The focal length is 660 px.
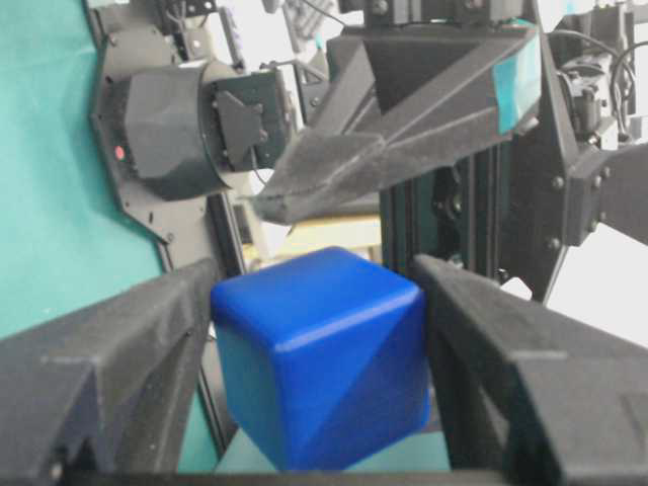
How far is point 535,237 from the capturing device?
9.11 inches

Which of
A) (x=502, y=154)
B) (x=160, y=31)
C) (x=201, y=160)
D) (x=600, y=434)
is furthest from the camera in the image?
(x=160, y=31)

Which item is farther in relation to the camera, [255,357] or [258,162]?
[258,162]

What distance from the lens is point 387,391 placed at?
0.466 ft

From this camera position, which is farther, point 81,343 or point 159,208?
point 159,208

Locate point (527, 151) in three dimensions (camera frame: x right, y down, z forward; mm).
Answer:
(71, -34, 224)

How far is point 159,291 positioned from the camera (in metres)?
0.13

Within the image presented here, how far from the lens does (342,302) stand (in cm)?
13.7

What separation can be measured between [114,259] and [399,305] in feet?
1.52

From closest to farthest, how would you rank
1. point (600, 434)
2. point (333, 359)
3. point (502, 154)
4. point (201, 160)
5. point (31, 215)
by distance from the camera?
point (600, 434) < point (333, 359) < point (502, 154) < point (31, 215) < point (201, 160)

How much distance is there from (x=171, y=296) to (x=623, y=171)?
0.17 m

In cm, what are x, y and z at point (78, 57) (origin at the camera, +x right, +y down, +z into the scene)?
(-19.3, -15.7, 53.1)

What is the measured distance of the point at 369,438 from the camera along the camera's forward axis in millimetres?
143

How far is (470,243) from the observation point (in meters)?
0.24

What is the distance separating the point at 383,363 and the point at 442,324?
0.02 meters

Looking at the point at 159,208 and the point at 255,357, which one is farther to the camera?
the point at 159,208

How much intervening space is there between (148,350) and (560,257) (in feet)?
0.53

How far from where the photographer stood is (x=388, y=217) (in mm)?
255

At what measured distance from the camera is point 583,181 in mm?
215

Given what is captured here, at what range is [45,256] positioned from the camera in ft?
1.58

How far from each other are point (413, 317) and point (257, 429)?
0.140 ft

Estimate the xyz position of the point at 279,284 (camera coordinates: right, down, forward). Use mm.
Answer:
(-9, 7, 148)

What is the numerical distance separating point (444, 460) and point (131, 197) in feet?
1.30
